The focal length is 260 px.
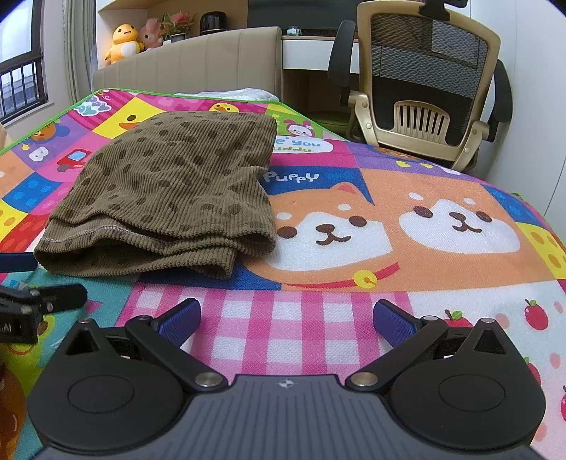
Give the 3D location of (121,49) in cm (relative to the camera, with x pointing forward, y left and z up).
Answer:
(121.5, 118.0, 137.2)

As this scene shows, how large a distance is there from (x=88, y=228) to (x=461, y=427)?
0.761 ft

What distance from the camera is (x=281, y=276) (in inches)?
6.90

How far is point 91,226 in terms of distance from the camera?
6.40 inches

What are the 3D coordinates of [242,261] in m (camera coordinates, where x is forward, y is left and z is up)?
(0.185, 0.032, -0.014)

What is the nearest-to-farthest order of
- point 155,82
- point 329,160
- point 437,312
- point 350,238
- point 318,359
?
point 318,359 → point 437,312 → point 350,238 → point 329,160 → point 155,82

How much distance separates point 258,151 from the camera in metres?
0.26

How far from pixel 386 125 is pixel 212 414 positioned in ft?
2.93

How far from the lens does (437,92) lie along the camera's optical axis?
63.1 centimetres

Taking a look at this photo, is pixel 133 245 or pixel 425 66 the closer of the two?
pixel 133 245

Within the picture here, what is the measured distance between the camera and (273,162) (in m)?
0.32

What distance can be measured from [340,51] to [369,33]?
0.11 metres

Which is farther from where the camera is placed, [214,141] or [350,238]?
[214,141]

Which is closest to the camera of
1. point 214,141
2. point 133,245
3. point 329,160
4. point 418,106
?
point 133,245

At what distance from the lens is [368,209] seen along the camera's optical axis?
24.2cm

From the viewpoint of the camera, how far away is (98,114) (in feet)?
1.59

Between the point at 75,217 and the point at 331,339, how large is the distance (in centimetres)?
22.4

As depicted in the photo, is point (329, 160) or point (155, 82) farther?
point (155, 82)

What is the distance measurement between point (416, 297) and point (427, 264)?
3.8 cm

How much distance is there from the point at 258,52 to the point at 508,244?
120.2 cm

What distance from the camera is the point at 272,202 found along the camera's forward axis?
247 millimetres

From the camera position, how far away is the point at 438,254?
0.19 metres

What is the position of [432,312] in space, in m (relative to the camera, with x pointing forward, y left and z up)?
(0.150, -0.095, -0.046)
